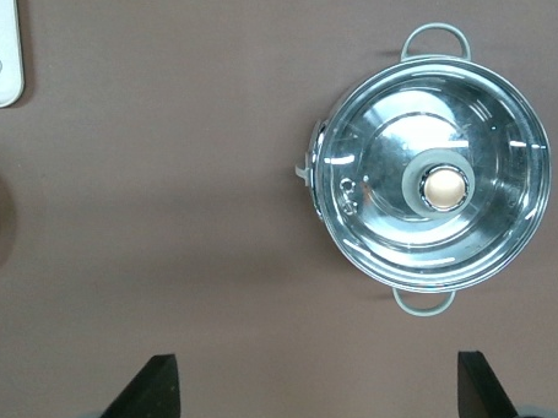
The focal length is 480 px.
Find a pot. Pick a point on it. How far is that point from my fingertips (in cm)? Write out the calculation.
Where the fingertips would meet: pixel (318, 360), depth ≈ 16.4 cm
Pot: pixel (427, 168), depth ≈ 44.3 cm
Ahead = object depth − fingertip depth = 44.3 − 16.4 = 27.9 cm
Right of the fingertips ≈ 8.3 cm
Down from the fingertips ≈ -7.8 cm
Distance = √(ahead² + right² + down²) = √(27.9² + 8.3² + (-7.8)²) = 30.1 cm
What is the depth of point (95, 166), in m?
0.606
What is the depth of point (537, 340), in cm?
65.1
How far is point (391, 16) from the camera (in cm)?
57.9
